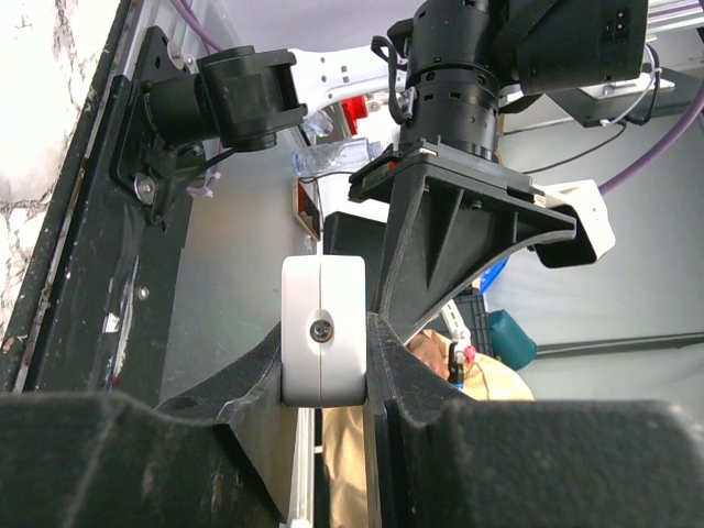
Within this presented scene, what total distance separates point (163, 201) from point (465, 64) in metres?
0.318

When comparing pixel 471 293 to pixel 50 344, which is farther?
pixel 471 293

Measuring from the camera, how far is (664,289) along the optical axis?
2359 millimetres

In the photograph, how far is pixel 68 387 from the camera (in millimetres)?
303

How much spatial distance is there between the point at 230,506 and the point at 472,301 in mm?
2314

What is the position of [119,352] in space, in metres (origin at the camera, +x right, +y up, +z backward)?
(-0.194, -0.068, -0.351)

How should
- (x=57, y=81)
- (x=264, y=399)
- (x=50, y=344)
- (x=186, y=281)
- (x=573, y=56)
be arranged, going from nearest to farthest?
(x=264, y=399), (x=573, y=56), (x=50, y=344), (x=57, y=81), (x=186, y=281)

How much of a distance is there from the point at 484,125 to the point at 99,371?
0.326 meters

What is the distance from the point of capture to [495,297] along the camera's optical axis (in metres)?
2.483

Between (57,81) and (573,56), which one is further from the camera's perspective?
(57,81)

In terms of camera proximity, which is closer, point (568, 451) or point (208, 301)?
point (568, 451)

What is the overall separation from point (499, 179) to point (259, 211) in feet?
1.698

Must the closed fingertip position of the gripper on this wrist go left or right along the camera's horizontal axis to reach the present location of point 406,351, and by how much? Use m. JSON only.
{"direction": "right", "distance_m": 0.019}

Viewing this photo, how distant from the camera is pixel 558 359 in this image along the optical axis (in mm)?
2324

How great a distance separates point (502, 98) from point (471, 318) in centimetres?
207.9

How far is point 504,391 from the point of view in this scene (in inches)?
40.47

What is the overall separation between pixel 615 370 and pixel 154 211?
250.0 cm

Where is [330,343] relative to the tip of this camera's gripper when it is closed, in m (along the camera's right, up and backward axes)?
(0.001, 0.003, 0.055)

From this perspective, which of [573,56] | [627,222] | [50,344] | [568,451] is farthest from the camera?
[627,222]

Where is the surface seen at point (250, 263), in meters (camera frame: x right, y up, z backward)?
(-0.150, 0.008, -0.619)

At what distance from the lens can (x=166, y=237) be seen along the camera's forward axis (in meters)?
0.431

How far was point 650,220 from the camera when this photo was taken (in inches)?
99.35

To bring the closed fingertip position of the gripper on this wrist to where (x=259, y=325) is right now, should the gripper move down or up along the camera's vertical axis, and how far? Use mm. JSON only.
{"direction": "down", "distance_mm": 62}

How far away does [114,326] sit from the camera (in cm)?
35.2

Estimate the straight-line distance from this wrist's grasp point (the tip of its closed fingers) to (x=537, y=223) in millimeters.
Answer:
129

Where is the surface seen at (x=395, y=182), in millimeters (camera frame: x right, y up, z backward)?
(18, 39, -195)

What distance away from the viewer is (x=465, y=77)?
0.233 metres
